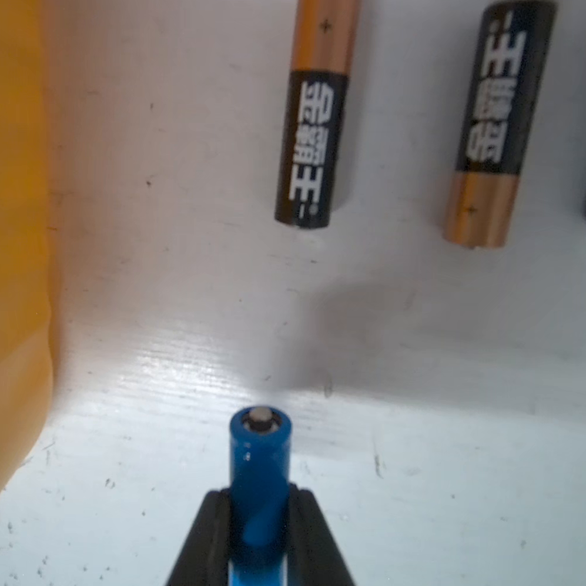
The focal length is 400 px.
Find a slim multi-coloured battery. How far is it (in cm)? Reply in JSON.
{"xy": [321, 39], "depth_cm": 8.2}
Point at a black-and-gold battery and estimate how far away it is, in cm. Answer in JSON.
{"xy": [517, 24], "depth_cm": 7.9}
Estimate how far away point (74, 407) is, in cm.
12.6
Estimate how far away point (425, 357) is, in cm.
11.2
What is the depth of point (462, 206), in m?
0.091
